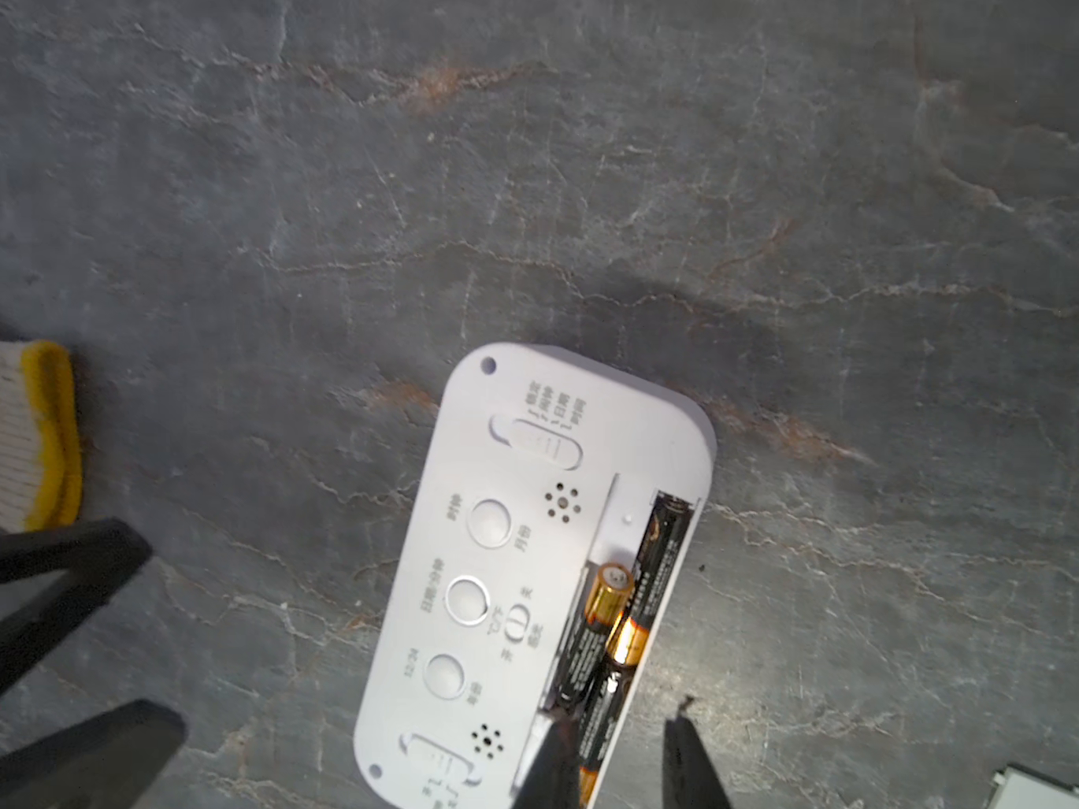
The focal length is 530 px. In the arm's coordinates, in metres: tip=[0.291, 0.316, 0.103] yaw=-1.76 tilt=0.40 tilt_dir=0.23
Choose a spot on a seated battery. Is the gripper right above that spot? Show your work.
Seated battery: pixel (662, 540)
Spot straight below the gripper: (648, 637)
Gap right in the image ≈ 0.003 m
Gap up in the image ≈ 0.025 m
Image right, in the arm's axes = (cos(yaw), sin(yaw)) = (cos(-1.76), sin(-1.76)) = (-0.188, -0.982)
Image up, in the arm's axes = (-sin(yaw), cos(yaw)) = (0.982, -0.188)
Move = gap right · image right + gap up · image up = 0.003 · (-0.188, -0.982) + 0.025 · (0.982, -0.188) = (0.024, -0.008) m
Goal = tip + move = (0.291, 0.316) + (0.024, -0.008) = (0.315, 0.308) m
Length of the move = √(0.024² + (-0.008)²) = 0.025 m
Lined up (within 0.02 m)? 0.025 ≥ 0.02, so no
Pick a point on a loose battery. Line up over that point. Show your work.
Loose battery: pixel (598, 628)
Spot straight below the gripper: (648, 637)
Gap right in the image ≈ -0.013 m
Gap up in the image ≈ 0.003 m
Image right, in the arm's axes = (cos(yaw), sin(yaw)) = (cos(-1.76), sin(-1.76)) = (-0.188, -0.982)
Image up, in the arm's axes = (-sin(yaw), cos(yaw)) = (0.982, -0.188)
Move = gap right · image right + gap up · image up = -0.013 · (-0.188, -0.982) + 0.003 · (0.982, -0.188) = (0.005, 0.012) m
Goal = tip + move = (0.291, 0.316) + (0.005, 0.012) = (0.296, 0.328) m
Length of the move = √(0.005² + 0.012²) = 0.013 m
Lined up before moving (within 0.02 m)? 0.013 < 0.02, so yes
